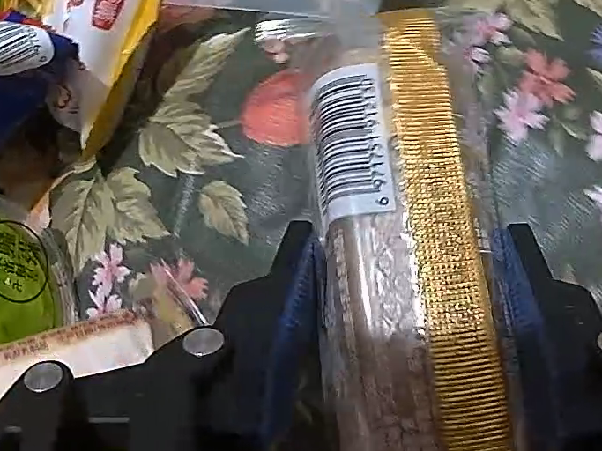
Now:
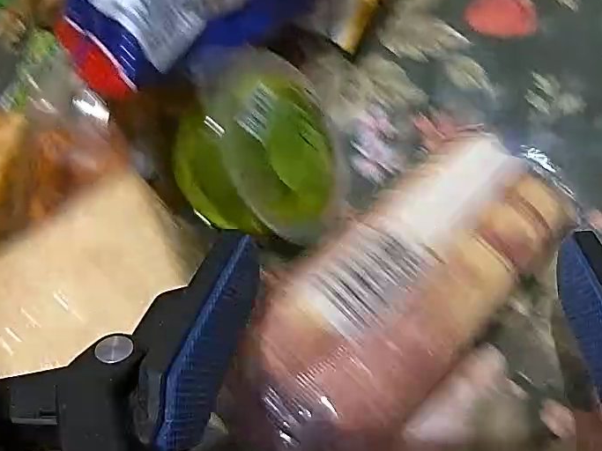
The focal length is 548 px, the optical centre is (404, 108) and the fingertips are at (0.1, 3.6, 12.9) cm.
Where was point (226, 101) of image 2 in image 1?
out of view
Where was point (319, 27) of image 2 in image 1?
[67, 121]
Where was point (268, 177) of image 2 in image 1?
out of view
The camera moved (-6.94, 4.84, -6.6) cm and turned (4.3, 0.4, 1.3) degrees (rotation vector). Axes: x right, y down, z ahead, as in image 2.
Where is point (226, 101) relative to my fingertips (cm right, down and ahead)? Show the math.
Same point in image 1: out of view, so can't triangulate
Depth ≈ 14.4 cm
Right of the camera ≈ -4.9 cm
Down from the camera ≈ -0.2 cm
Offset = (right, down, depth) - fingertips = (-4.9, -0.2, 14.4) - (0.1, 3.6, 12.9) = (-5.0, -3.8, 1.5) cm
Between the fingers? no
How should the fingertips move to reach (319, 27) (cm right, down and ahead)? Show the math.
Same point in image 1: (67, 121)
Lens distortion: too large to triangulate
Depth ≈ 20.9 cm
Right of the camera = (x - centre x) × depth / focal length = (319 - 404) × 20.9 / 548 = -3.2 cm
Down from the camera = (y - centre y) × depth / focal length = (27 - 108) × 20.9 / 548 = -3.1 cm
Offset = (right, down, depth) - fingertips = (-3.2, -3.1, 20.9) - (0.1, 3.6, 12.9) = (-3.3, -6.7, 8.0) cm
Between the fingers? no
